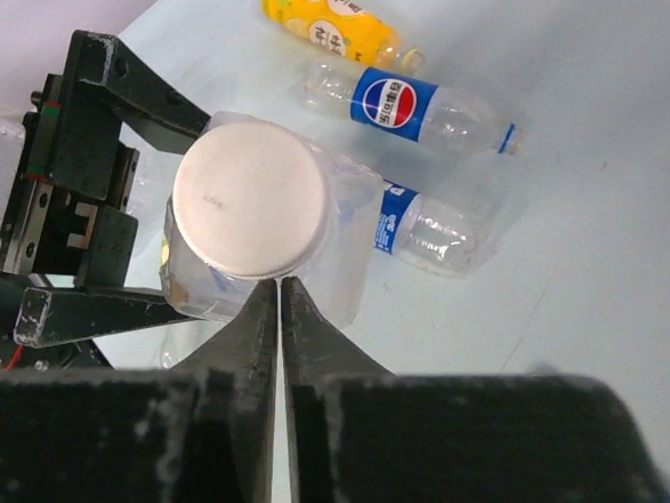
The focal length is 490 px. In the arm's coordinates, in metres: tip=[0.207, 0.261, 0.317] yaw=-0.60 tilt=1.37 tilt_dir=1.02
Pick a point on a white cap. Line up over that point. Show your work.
White cap: at (250, 183)
Spot straight below the gripper: (277, 288)
Error right in the image: about 0.004 m
Error up in the image: about 0.011 m
Image right, in the arm's axes = (cos(yaw), sin(yaw)) = (cos(-0.60), sin(-0.60)) = (0.825, -0.565)
Image up, in the arm's axes = (-sin(yaw), cos(yaw)) = (0.565, 0.825)
Move = error right * image right + error up * image up = 0.004 * (0.825, -0.565) + 0.011 * (0.565, 0.825) = (0.010, 0.007) m
Goal = tip + move = (0.207, 0.261) + (0.010, 0.007) = (0.217, 0.268) m
Length of the move = sqrt(0.010^2 + 0.007^2) = 0.012 m
Already lined up (within 0.02 m)? 0.012 < 0.02, so yes
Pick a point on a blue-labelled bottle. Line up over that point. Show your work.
Blue-labelled bottle: at (432, 234)
Spot straight below the gripper: (277, 288)
Error right in the image: about 0.064 m
Error up in the image: about 0.137 m
Image right, in the arm's axes = (cos(yaw), sin(yaw)) = (cos(-0.60), sin(-0.60)) = (0.825, -0.565)
Image up, in the arm's axes = (-sin(yaw), cos(yaw)) = (0.565, 0.825)
Move = error right * image right + error up * image up = 0.064 * (0.825, -0.565) + 0.137 * (0.565, 0.825) = (0.130, 0.077) m
Goal = tip + move = (0.207, 0.261) + (0.130, 0.077) = (0.337, 0.338) m
Length of the move = sqrt(0.130^2 + 0.077^2) = 0.151 m
Already lined up (within 0.02 m)? 0.151 >= 0.02, so no
